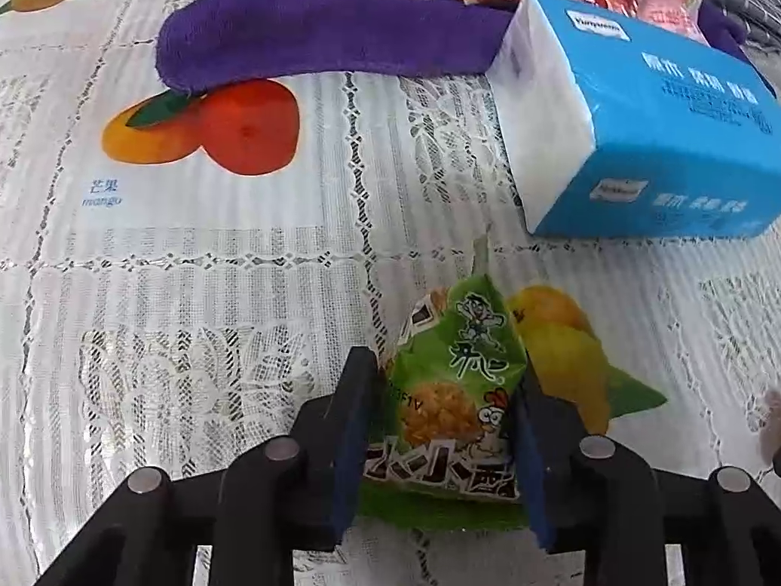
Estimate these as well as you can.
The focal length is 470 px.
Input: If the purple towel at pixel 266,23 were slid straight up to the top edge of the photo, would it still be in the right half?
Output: no
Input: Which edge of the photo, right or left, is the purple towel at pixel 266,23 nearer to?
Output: left
